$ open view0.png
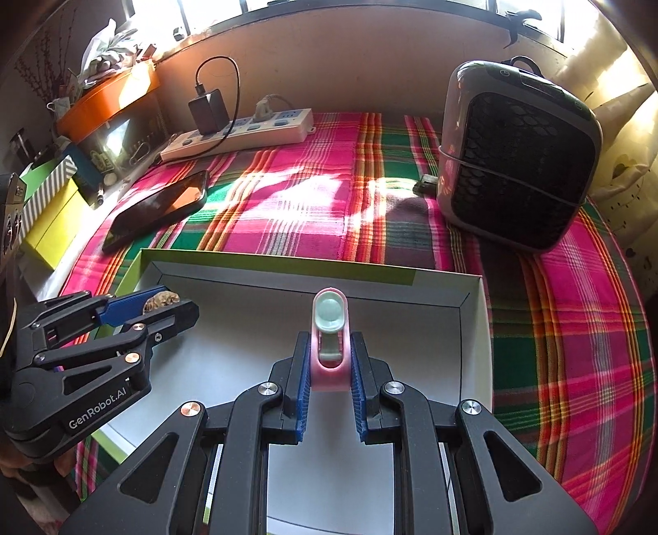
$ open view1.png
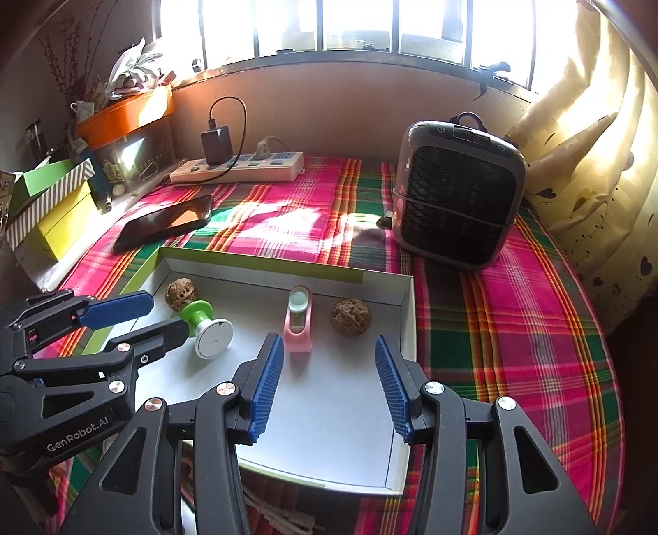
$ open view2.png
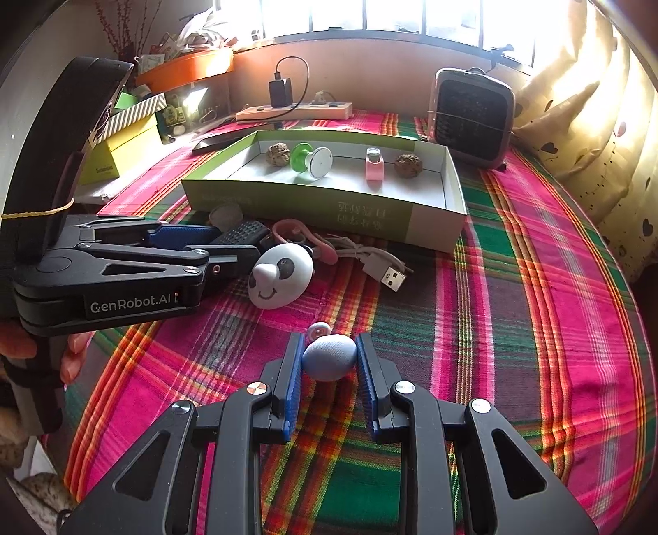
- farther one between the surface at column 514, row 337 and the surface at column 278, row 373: The surface at column 514, row 337
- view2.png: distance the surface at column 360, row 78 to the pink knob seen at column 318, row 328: 24.4 inches
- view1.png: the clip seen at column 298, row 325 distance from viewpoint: 6.7 inches
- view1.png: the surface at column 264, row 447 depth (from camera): 5.1 inches
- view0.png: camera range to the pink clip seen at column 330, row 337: 4.3 inches
